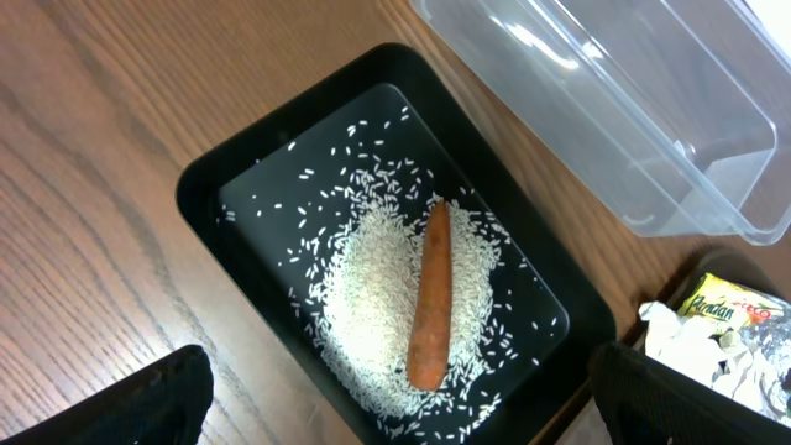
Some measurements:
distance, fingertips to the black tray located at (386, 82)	253 mm
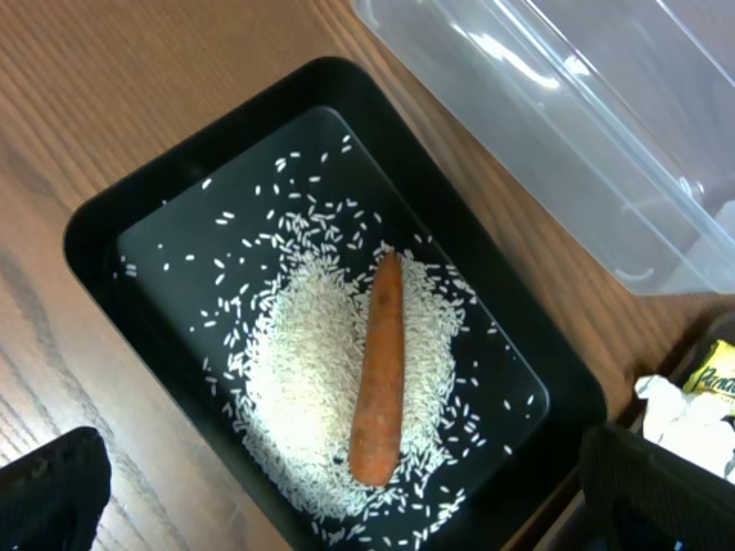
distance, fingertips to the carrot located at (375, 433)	176 mm
